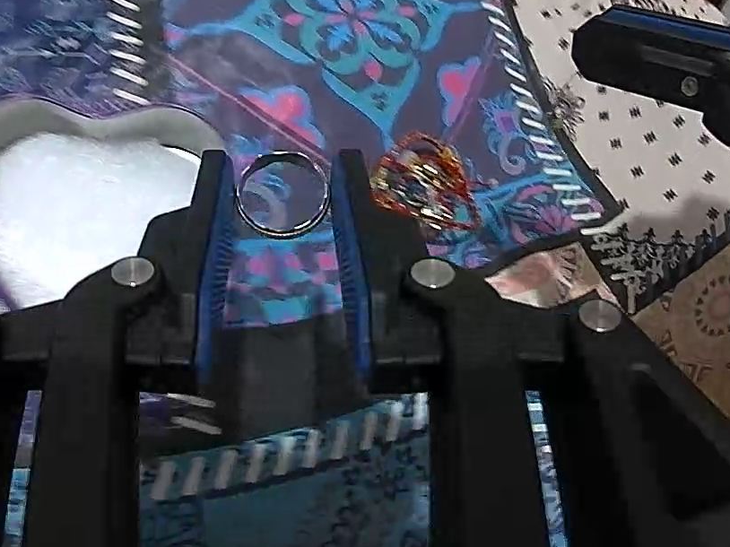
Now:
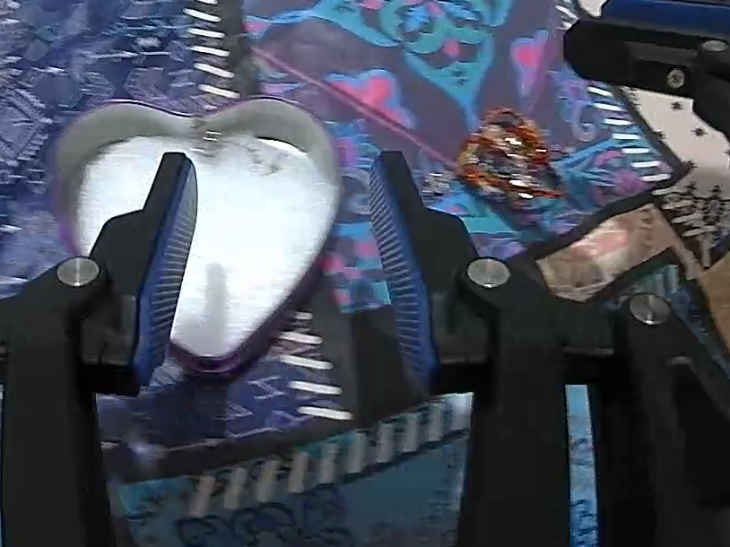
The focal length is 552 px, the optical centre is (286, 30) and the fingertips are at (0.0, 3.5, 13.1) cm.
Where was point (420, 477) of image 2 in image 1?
[285, 503]
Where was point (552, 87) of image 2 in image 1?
[480, 116]
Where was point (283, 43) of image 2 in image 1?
[200, 54]
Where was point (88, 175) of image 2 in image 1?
out of view
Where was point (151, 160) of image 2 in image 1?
[57, 158]
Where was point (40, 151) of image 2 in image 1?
out of view
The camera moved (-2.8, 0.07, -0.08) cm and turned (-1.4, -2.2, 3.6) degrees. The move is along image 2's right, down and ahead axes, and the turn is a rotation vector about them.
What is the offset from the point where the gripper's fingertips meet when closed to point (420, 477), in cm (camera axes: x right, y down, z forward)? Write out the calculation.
Match in image 1: (285, 503)
Lens distortion: too large to triangulate
Estimated depth ≈ 13.1 cm
Right of the camera ≈ 4.3 cm
Down from the camera ≈ 14.5 cm
From the fingertips = (right, down, depth) − fingertips = (4.3, 14.5, 13.1) − (0.0, 3.5, 13.1) = (4.3, 11.0, 0.0) cm
If I closed now, would that point be between the fingertips? no
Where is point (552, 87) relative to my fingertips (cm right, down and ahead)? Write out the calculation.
Match in image 1: (480, 116)
Lens distortion: too large to triangulate
Estimated depth ≈ 26.4 cm
Right of the camera ≈ 14.0 cm
Down from the camera ≈ 3.0 cm
From the fingertips = (right, down, depth) − fingertips = (14.0, 3.0, 26.4) − (0.0, 3.5, 13.1) = (14.0, -0.5, 13.3) cm
If I closed now, would that point be between the fingertips? no
